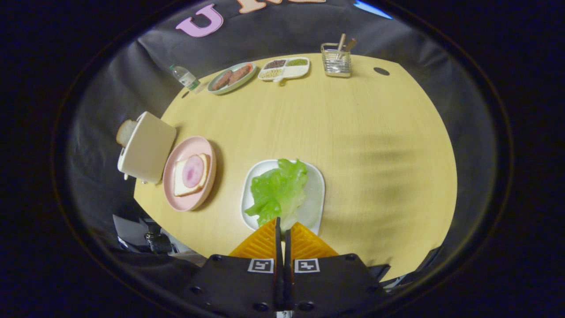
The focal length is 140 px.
Input: Between the spot at 168,151 and the white tray at pixel 318,183, which is further from where the shot was taken?
Output: That would be the spot at 168,151.
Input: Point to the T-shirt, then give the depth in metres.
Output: I don't see any T-shirt in this image.
Input: What distance is the open-faced bread from the camera at? Use metres.
Output: It's about 0.287 metres away.
Input: Give a pixel on the divided dish, and its distance along the optical axis in metres.
Output: 284,68, 0.355 metres
Input: Please report the distance between the lens and the spot at 228,126. Use metres.
Output: Maybe 0.331 metres.
